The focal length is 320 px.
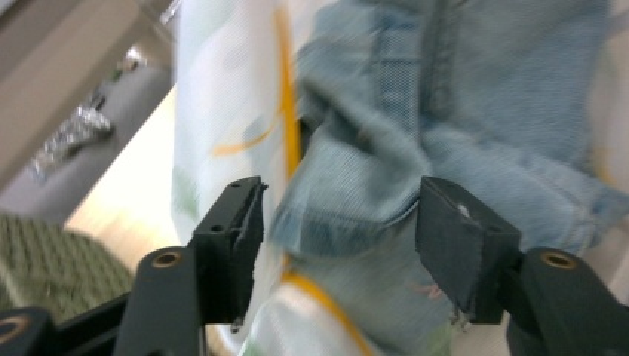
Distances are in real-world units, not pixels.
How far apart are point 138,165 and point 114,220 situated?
74mm

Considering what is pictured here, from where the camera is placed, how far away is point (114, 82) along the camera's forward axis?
2090 mm

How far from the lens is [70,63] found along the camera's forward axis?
1.275 metres

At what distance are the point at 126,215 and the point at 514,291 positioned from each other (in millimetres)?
397

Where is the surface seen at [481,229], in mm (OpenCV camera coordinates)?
(35, 11, 67)

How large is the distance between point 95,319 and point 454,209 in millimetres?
82

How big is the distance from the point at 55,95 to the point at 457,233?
1.644 m

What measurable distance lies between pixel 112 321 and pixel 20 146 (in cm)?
162.1

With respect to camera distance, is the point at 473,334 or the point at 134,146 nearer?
the point at 473,334

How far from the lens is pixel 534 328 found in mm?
57

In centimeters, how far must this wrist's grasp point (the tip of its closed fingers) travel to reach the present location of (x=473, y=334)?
14.6

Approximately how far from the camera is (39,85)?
122.8 cm

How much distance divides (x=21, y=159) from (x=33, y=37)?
467 mm

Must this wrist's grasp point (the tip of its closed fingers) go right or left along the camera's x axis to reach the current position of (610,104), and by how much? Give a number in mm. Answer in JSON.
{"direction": "right", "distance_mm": 196}

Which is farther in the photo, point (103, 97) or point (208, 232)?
point (103, 97)

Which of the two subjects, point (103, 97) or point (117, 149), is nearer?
point (117, 149)

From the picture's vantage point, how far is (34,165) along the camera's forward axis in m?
1.830

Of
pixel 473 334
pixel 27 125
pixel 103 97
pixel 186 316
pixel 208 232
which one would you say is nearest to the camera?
pixel 186 316

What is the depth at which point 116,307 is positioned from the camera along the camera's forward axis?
66 millimetres

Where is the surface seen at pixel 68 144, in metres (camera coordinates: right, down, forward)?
(-1.360, -0.188, 1.769)

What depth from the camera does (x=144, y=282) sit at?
60mm

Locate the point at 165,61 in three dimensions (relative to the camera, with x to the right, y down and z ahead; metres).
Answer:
(-0.830, -0.652, 1.784)

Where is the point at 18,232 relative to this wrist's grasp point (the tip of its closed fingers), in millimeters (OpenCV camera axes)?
(-264, 39, 161)

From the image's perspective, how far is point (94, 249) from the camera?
331 millimetres

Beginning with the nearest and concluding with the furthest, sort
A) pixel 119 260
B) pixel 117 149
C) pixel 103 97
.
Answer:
pixel 119 260, pixel 117 149, pixel 103 97

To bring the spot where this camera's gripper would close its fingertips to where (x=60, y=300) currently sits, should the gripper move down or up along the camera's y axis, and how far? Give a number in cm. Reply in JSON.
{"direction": "down", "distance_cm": 7.1}

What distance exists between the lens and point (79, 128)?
67.95 inches
